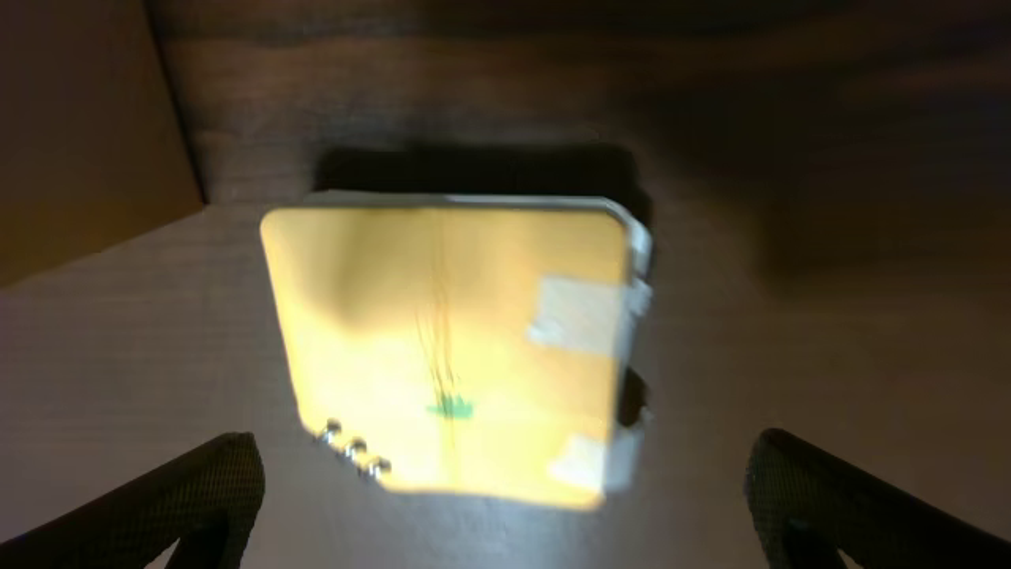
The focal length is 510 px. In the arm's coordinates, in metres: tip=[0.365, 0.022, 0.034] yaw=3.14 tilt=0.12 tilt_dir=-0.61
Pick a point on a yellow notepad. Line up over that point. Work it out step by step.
Yellow notepad: at (451, 302)
Where the gripper would land: (512, 391)
Error right in the picture ≈ -0.013 m
Error up in the picture ≈ 0.022 m
Picture right, in the arm's axes = (cos(yaw), sin(yaw)) = (cos(3.14), sin(3.14)) = (-1.000, 0.002)
Picture up, in the arm's axes = (-sin(yaw), cos(yaw)) = (-0.002, -1.000)
Move = error right · picture right + error up · picture up = -0.013 · (-1.000, 0.002) + 0.022 · (-0.002, -1.000) = (0.013, -0.022) m
Target = tip + move = (0.365, 0.022) + (0.013, -0.022) = (0.378, 0.000) m
Length of the move = √(0.013² + (-0.022)²) = 0.026 m
Already lined up (within 0.02 m)? 0.026 ≥ 0.02, so no
